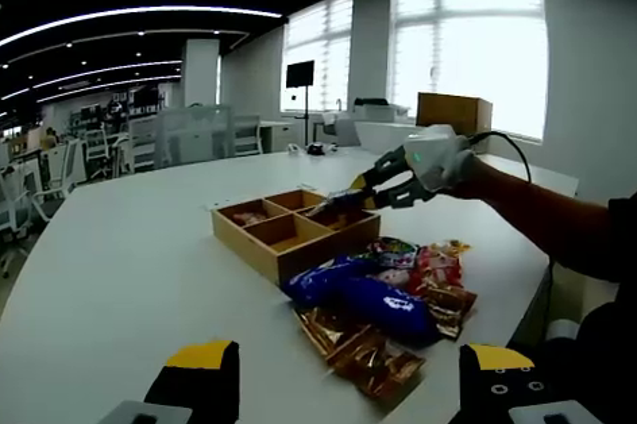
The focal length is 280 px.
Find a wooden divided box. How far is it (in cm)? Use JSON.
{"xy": [282, 254], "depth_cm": 32.5}
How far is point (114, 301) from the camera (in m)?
0.26
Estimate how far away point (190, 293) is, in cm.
30.2
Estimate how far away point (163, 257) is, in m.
0.37
